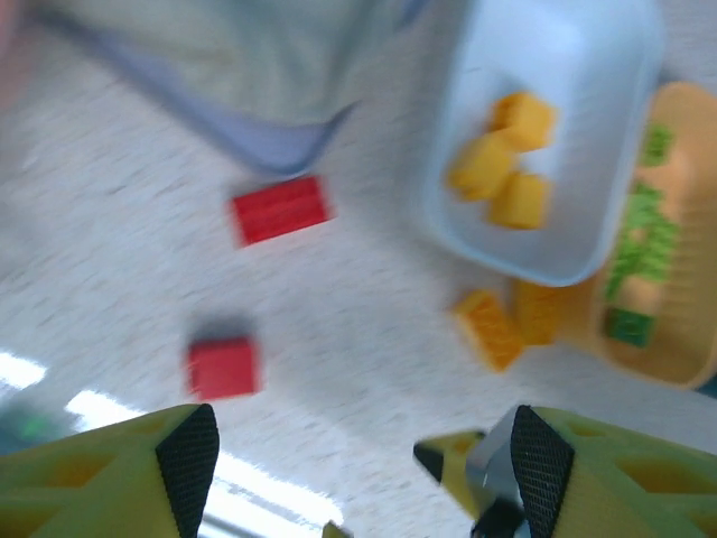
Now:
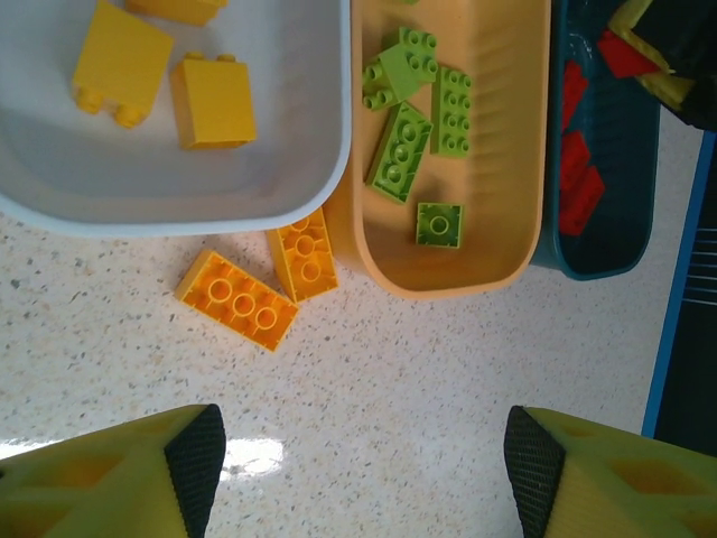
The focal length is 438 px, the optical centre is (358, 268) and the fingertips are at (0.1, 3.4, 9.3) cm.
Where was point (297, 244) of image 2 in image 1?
[536, 306]
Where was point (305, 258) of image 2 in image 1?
[536, 317]
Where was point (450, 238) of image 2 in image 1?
[638, 340]
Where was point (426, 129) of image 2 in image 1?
[635, 255]
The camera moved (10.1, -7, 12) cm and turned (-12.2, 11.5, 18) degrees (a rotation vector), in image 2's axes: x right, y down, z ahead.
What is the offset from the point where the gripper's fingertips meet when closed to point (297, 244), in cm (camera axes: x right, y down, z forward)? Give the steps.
Match in image 1: (536, 306)
Lens distortion: small
With the camera's turn undone = (536, 306) rotated by (12.2, -11.5, -18) degrees = (432, 173)
Shift in x = 432 - 297 = 135 px
Pixels from centre = 432 - 358 = 74 px
Depth = (focal length * move right - pixels from centre * move ahead) / shift = (438 * 10.1 - 74 * 12) / 135 = (4423.8 - 888) / 135 = 3535.8 / 135 = 26.2 cm
Right of the camera = (x - centre x) * depth / focal length = (297 - 358) * 26.2 / 438 = -3.6 cm
Down from the camera = (y - centre y) * depth / focal length = (244 - 268) * 26.2 / 438 = -1.4 cm
From the fingertips = (right, down, depth) - fingertips = (-3.6, -1.4, 26.2) - (0.1, 3.4, 9.3) = (-3.7, -4.8, 16.9) cm
Between the fingers? no
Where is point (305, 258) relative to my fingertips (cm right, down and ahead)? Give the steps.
Match in image 1: (536, 317)
Lens distortion: small
With the camera's turn undone = (536, 317) rotated by (12.2, -11.5, -18) degrees = (434, 183)
Shift in x = 434 - 305 = 129 px
Pixels from centre = 434 - 358 = 76 px
Depth = (focal length * move right - pixels from centre * move ahead) / shift = (438 * 10.1 - 76 * 12) / 129 = (4423.8 - 912) / 129 = 3511.8 / 129 = 27.2 cm
Right of the camera = (x - centre x) * depth / focal length = (305 - 358) * 27.2 / 438 = -3.3 cm
Down from the camera = (y - centre y) * depth / focal length = (258 - 268) * 27.2 / 438 = -0.6 cm
From the fingertips = (right, down, depth) - fingertips = (-3.3, -0.6, 27.2) - (0.1, 3.4, 9.3) = (-3.4, -4.0, 17.9) cm
Between the fingers? no
